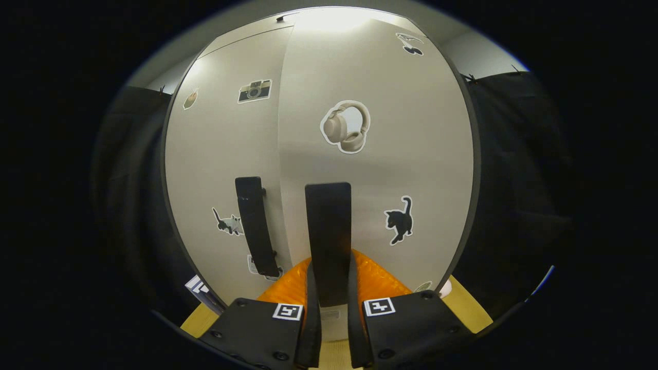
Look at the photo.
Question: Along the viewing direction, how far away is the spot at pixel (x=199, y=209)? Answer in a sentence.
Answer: In camera coordinates, the spot at pixel (x=199, y=209) has a depth of 0.18 metres.

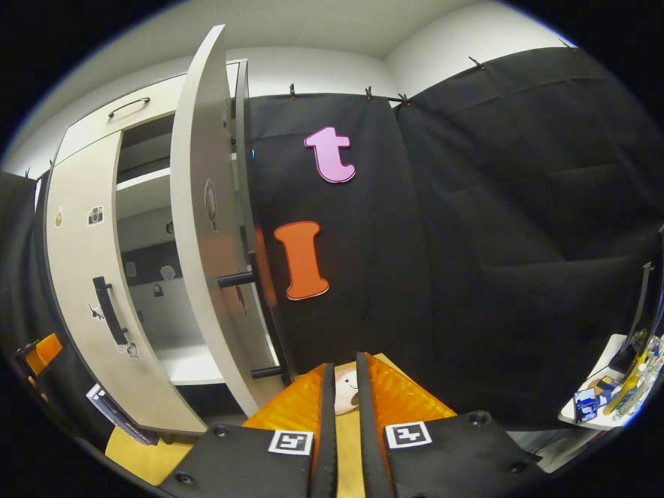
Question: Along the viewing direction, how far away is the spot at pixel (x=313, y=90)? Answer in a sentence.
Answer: In camera coordinates, the spot at pixel (x=313, y=90) has a depth of 1.01 metres.

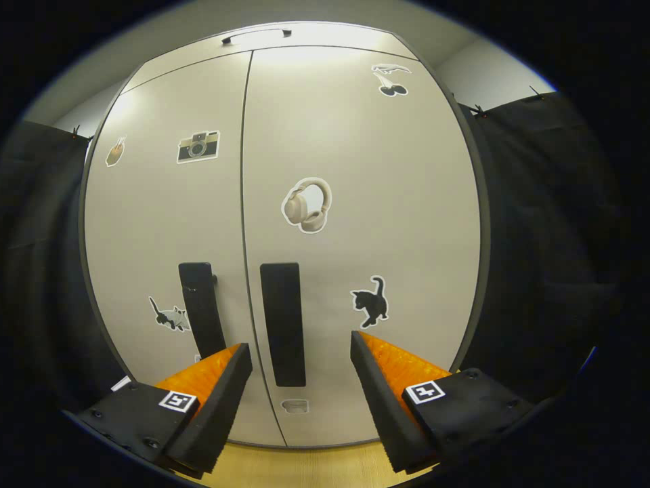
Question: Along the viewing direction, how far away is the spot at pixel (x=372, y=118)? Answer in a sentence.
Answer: In camera coordinates, the spot at pixel (x=372, y=118) has a depth of 0.19 metres.

